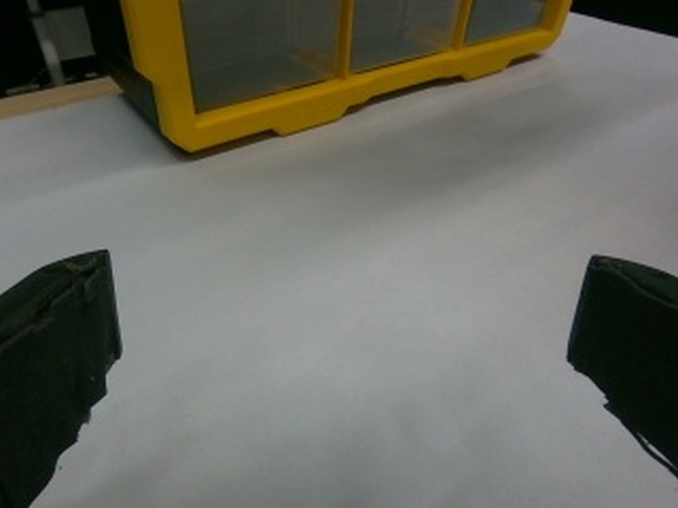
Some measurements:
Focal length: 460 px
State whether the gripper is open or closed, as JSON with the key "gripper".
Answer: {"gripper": "open"}
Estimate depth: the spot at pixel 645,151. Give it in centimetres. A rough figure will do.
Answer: 33 centimeters
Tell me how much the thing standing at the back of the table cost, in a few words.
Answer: Can't tell from the photo.
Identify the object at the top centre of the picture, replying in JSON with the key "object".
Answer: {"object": "yellow-framed organiser with clear compartments"}
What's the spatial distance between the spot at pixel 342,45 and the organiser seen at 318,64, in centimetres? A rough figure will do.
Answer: 2 centimeters
